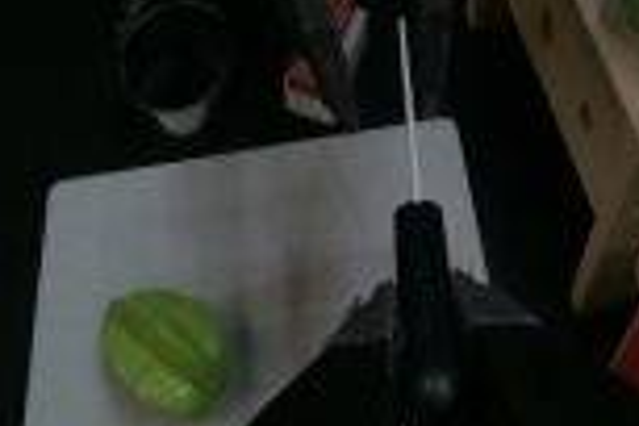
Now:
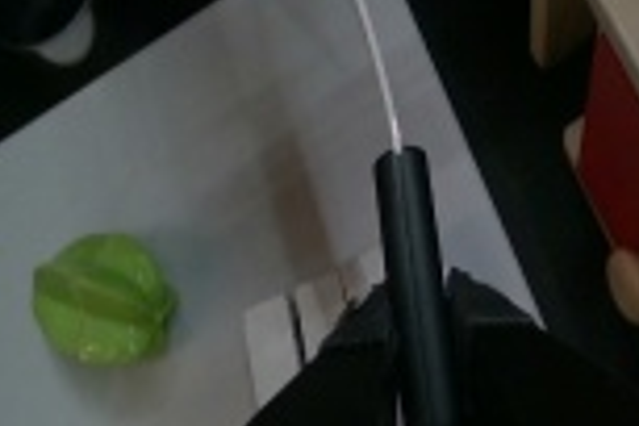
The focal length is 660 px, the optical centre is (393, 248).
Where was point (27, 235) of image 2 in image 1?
[105, 264]
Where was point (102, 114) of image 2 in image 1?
[196, 190]
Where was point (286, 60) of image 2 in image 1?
[364, 214]
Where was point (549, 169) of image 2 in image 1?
hidden
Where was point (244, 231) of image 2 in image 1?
[298, 343]
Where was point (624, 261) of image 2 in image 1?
out of view
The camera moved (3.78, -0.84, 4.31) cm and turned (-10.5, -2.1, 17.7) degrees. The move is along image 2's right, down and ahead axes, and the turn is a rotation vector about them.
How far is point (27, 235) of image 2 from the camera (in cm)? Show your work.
In image 1: (105, 264)
Lens distortion: small
Without the rotation = (105, 264) rotated by (10.5, 2.1, -17.7) degrees = (133, 227)
Parallax in x = 133 - 27 = 106 px
Pixels from centre = 133 - 393 = -260 px
Depth = (focal length × move right - pixels from centre × move ahead) / parallax = (660 × 3.78 - (-260) × 4.31) / 106 = (2494.8 - (-1120.6)) / 106 = 3615.4 / 106 = 34.1 cm
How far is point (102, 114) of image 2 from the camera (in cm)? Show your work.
In image 1: (196, 190)
Lens distortion: small, but non-square pixels can throw off triangulation
Estimated depth ≈ 35.4 cm
